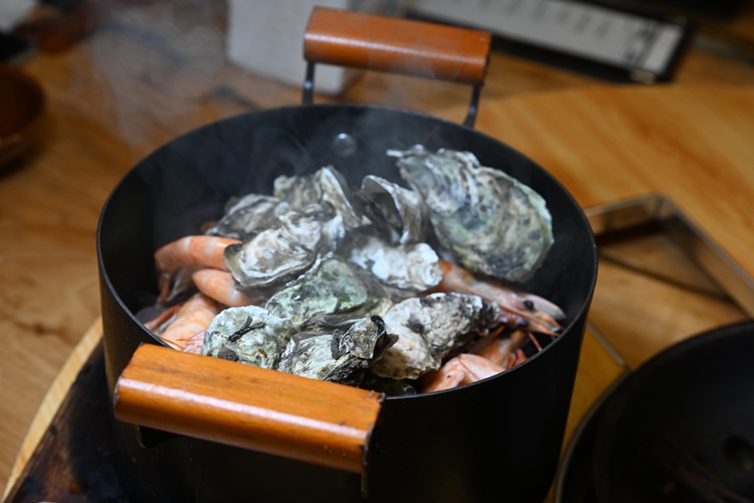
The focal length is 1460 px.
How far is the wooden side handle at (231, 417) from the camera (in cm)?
57.5
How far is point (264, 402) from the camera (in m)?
0.565
